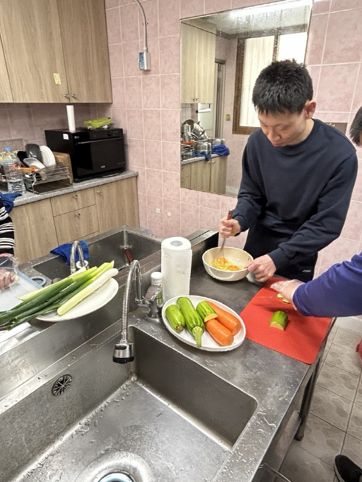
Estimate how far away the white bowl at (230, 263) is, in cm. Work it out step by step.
Endpoints: (202, 258), (253, 258)
Physical span ≈ 22.6 cm
Span in the image = 253 - 202 = 51 px
Focal length ≈ 300 px
Distance from the camera = focal length × physical span / span in the image = 300 × 22.6 / 51 = 132.9 cm
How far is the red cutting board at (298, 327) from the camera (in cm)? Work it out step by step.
Endpoints: (246, 305), (320, 348)
Physical span ≈ 27.8 cm
Span in the image = √((320 - 246)² + (348 - 305)²) = 86 px
Distance from the camera = focal length × physical span / span in the image = 300 × 27.8 / 86 = 97.0 cm
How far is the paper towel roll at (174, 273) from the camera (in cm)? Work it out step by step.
Endpoints: (176, 236), (176, 297)
Physical span ≈ 20.6 cm
Span in the image = 297 - 236 = 61 px
Distance from the camera = focal length × physical span / span in the image = 300 × 20.6 / 61 = 101.3 cm
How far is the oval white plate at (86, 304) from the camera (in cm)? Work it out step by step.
Endpoints: (38, 320), (116, 280)
Physical span ≈ 27.5 cm
Span in the image = √((116 - 38)² + (320 - 280)²) = 88 px
Distance from the camera = focal length × physical span / span in the image = 300 × 27.5 / 88 = 93.8 cm
